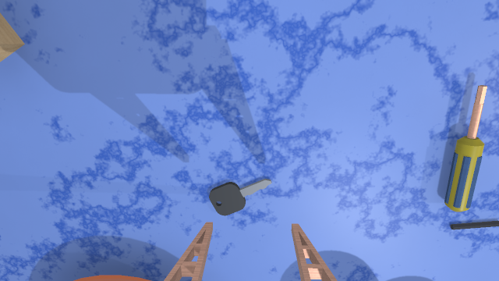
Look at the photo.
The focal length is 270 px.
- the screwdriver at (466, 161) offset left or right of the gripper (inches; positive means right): 5
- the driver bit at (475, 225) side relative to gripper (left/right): right
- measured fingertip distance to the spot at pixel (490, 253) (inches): 7
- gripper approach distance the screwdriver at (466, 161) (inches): 1
